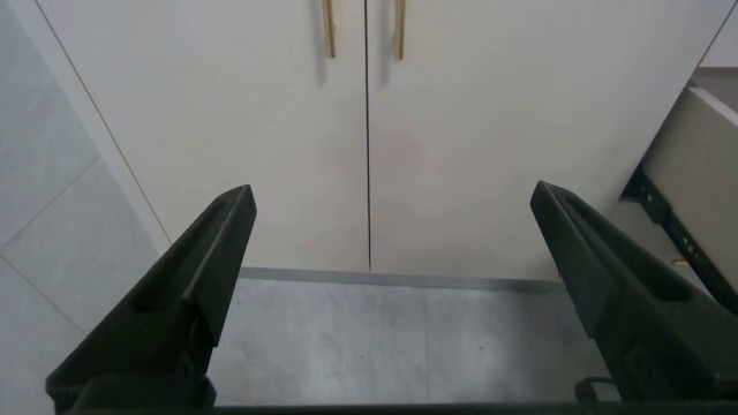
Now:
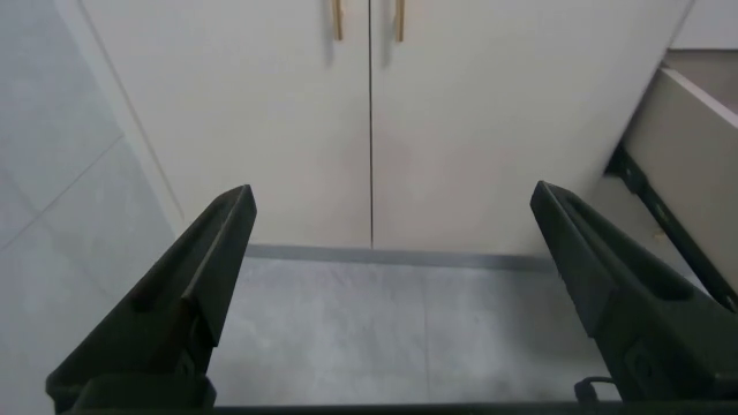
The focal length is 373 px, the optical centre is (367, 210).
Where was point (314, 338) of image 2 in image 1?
[308, 367]
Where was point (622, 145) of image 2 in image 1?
[642, 168]
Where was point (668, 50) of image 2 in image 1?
[698, 66]
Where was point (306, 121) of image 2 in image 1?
[297, 142]
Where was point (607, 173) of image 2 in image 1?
[624, 196]
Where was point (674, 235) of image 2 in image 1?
[703, 273]
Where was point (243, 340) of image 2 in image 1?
[233, 370]
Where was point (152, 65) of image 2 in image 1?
[128, 82]
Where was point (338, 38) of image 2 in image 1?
[330, 54]
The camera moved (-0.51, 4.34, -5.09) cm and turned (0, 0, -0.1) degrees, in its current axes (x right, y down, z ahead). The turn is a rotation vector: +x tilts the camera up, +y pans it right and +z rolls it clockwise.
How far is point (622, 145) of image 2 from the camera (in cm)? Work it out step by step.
Match in image 1: (642, 168)
Lens distortion: small
Without the rotation = (642, 168) rotated by (0, 0, 0.1) degrees = (642, 168)
Parallax in y = 168 - 145 = 23 px
Pixels from centre = 168 - 210 = -42 px
Depth = (focal length * move down - pixels from centre * move ahead) / parallax = (373 * 4.34 - (-42) * (-5.09)) / 23 = (1618.82 - 213.78) / 23 = 1405.04 / 23 = 61.1 cm
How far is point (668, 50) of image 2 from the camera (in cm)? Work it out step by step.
Match in image 1: (698, 66)
Lens distortion: too large to triangulate
Estimated depth ≈ 50.5 cm
